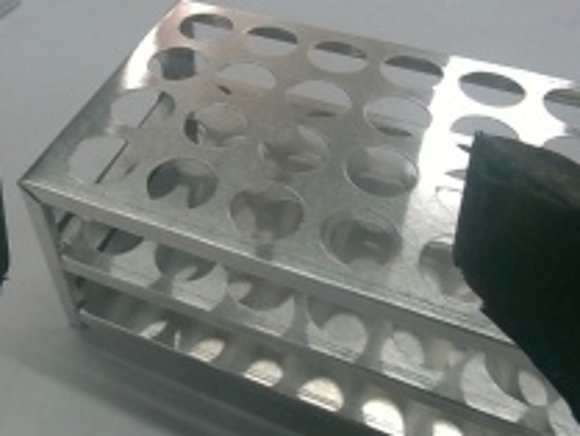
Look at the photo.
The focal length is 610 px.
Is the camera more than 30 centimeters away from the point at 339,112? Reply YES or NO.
NO
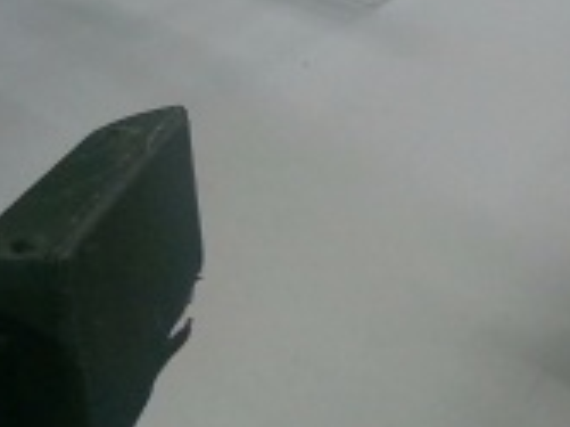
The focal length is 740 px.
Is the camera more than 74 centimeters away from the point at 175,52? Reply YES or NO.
NO
